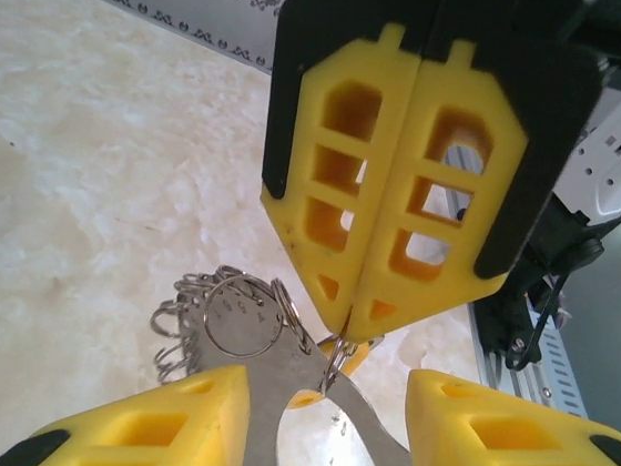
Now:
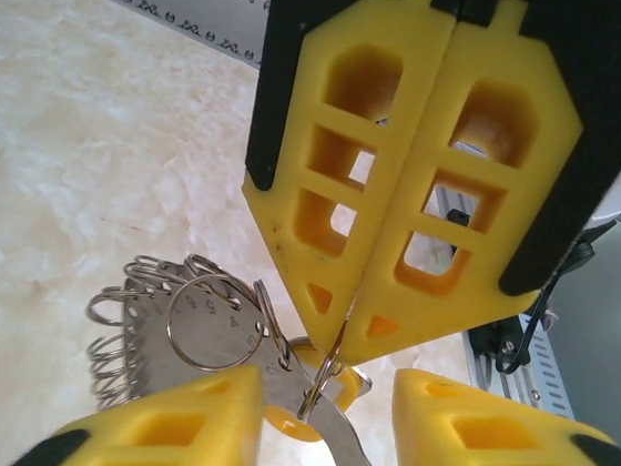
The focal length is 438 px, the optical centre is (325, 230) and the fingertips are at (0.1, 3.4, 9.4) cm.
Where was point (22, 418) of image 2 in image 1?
[42, 405]
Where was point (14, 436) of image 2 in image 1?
[35, 421]
